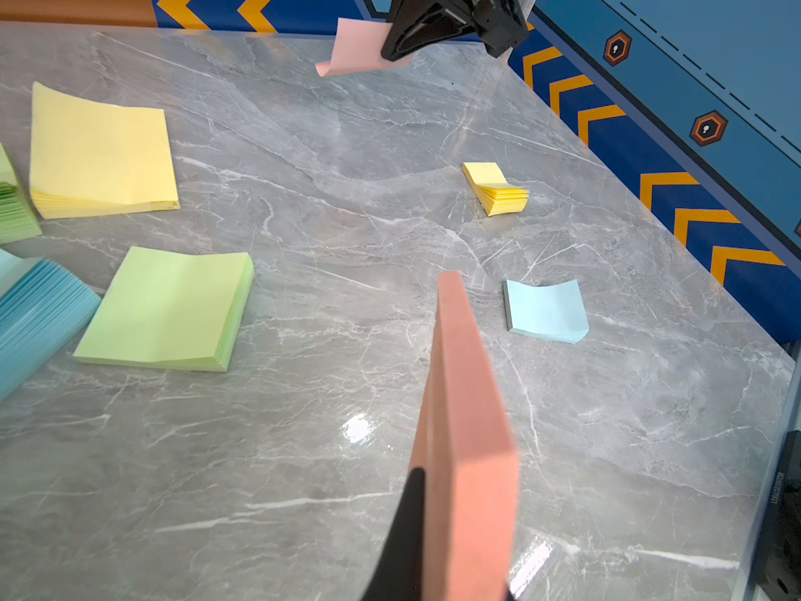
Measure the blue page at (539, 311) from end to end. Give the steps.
Physical size ≈ 7.7 cm
Edge pixels: (506, 311), (585, 311)
Apparent size = 585 - 506 = 79 px
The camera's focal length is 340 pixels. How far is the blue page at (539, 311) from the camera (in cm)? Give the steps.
Distance from the camera = focal length * physical size / apparent size = 340 * 7.7 / 79 = 33.1 cm
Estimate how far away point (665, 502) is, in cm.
29.0
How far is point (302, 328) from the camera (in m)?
0.254
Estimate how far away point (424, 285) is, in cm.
31.3
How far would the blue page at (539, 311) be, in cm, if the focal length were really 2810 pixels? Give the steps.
Distance from the camera = focal length * physical size / apparent size = 2810 * 7.7 / 79 = 273.9 cm
